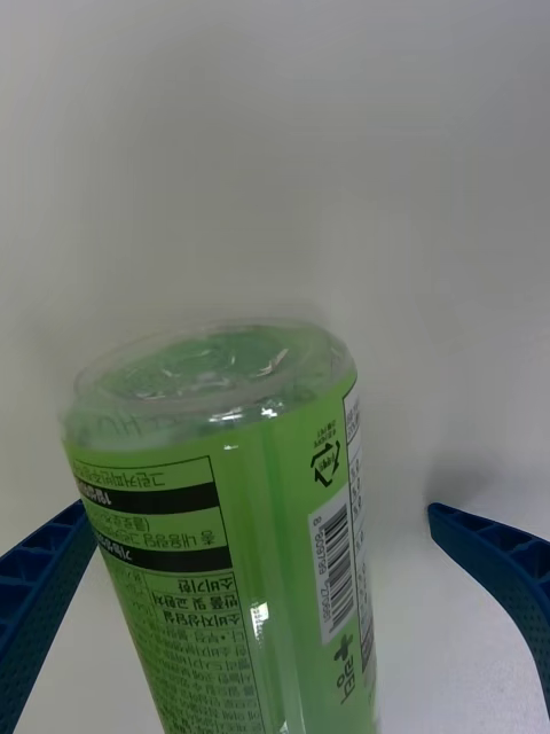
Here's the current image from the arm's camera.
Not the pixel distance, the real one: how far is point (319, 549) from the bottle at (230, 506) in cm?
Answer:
approximately 2.2 centimetres
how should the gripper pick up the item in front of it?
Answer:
Center the jaws on either side of its round body and close gently so the smooth plastic doesn't slip or dent.
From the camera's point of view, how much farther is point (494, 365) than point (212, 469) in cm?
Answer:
approximately 4.4 centimetres
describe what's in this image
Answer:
A green cylindrical plastic bottle with Korean label text upside down and its clear base showing, sits between two blue gripper fingers over a plain off-white surface.
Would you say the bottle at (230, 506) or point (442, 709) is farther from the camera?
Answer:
point (442, 709)
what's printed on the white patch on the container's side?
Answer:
a barcode with digits
